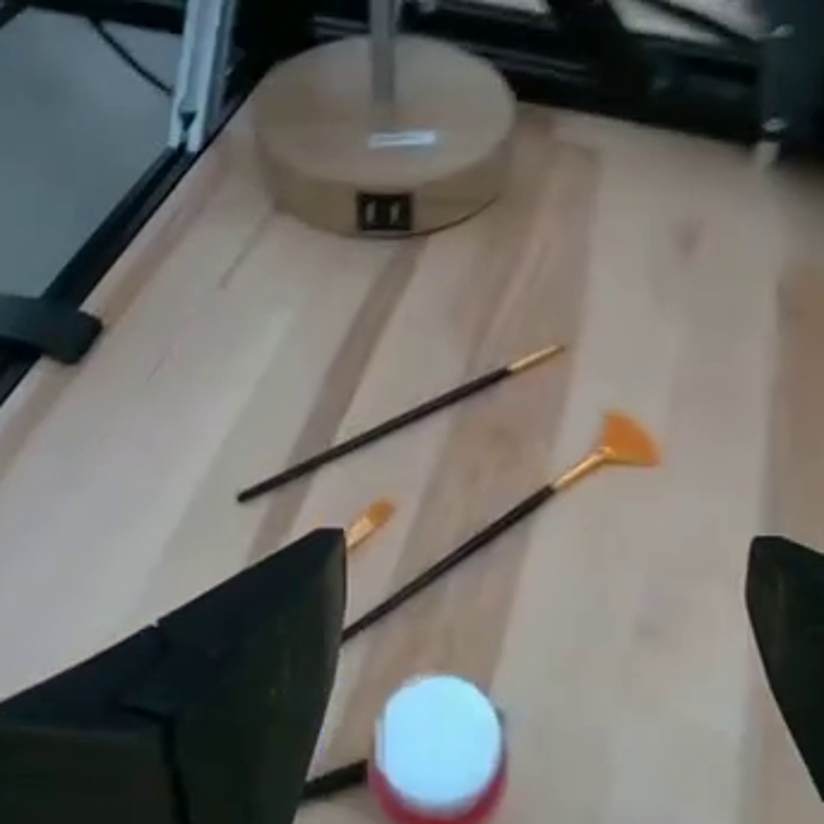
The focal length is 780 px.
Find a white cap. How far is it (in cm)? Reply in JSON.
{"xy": [438, 755], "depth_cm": 16.5}
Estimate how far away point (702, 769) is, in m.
0.257
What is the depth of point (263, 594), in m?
0.083
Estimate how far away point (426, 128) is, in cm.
40.3
